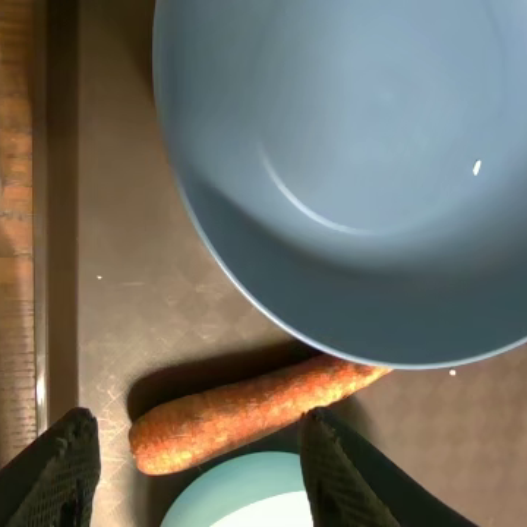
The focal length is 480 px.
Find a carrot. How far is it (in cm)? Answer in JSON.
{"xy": [207, 423], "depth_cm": 18.4}
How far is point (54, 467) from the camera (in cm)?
7.5
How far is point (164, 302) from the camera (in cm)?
19.9
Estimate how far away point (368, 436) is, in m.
0.23
